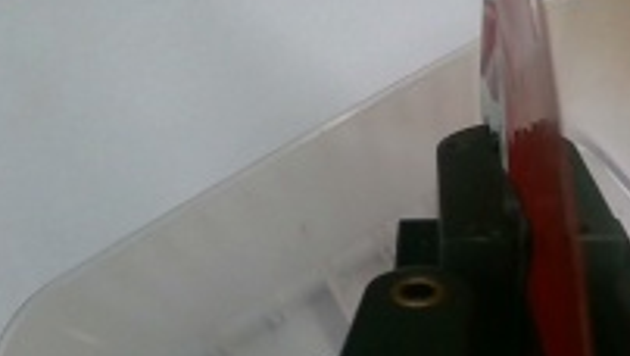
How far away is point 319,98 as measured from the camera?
0.332 meters

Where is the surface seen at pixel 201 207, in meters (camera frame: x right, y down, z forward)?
(-0.033, 0.009, 0.212)

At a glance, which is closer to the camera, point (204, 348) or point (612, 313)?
point (612, 313)

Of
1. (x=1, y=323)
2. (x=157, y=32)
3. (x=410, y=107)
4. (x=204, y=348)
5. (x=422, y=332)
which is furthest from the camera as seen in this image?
(x=157, y=32)

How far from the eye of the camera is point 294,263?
0.260 meters

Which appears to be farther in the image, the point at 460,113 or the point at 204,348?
the point at 204,348

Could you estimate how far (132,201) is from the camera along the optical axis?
1.058ft

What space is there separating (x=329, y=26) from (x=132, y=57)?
3.93 inches

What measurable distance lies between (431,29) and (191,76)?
12.2 cm

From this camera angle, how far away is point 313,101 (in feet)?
1.089

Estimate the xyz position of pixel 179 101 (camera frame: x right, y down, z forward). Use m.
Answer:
(-0.064, -0.038, 0.344)

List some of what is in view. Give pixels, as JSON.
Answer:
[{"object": "pouch", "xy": [516, 35]}]

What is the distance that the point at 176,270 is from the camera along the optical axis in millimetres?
228

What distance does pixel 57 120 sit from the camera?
1.151 feet

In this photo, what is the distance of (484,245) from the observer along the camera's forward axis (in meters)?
0.082

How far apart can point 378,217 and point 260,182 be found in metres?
0.068

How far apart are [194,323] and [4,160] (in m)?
0.147

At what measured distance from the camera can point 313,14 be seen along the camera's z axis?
35.5 centimetres
